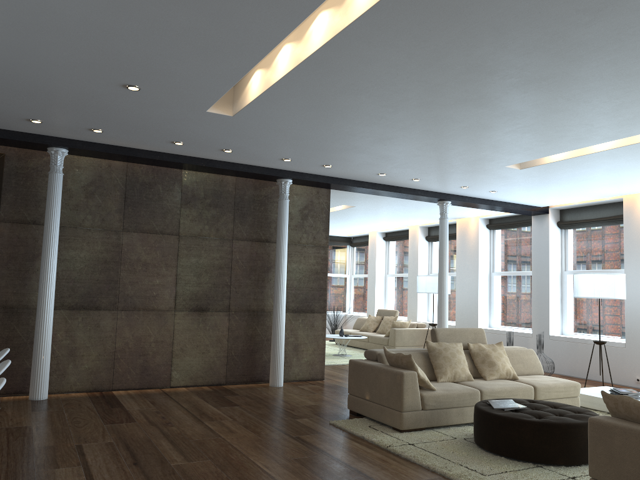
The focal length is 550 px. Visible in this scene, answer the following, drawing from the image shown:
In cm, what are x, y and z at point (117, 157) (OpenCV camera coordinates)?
(-250, -103, 686)

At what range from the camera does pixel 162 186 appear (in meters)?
7.36

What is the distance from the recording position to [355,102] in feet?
16.1

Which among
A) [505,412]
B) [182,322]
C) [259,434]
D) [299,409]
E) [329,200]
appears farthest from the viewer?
[329,200]

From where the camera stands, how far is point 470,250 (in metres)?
12.0

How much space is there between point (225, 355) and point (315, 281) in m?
1.72

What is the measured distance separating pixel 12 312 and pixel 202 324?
2.27 m

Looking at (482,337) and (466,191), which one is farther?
(466,191)

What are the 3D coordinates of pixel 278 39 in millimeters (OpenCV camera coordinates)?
(-279, -1344, 3718)

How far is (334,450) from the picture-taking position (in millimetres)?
4659

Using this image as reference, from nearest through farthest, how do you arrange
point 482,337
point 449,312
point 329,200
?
point 482,337, point 329,200, point 449,312

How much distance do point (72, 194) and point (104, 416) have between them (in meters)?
2.79

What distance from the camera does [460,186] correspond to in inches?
335

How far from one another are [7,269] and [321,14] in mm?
4874

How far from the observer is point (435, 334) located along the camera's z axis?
6411 mm

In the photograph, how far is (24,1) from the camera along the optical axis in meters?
3.33

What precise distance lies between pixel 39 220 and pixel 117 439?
3.15m

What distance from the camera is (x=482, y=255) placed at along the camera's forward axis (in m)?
11.8

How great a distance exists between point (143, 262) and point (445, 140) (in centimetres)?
407

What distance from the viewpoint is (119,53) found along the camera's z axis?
4.03 m

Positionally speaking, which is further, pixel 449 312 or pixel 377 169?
pixel 449 312

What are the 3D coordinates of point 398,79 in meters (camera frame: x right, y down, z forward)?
(0.61, -1.26, 4.33)
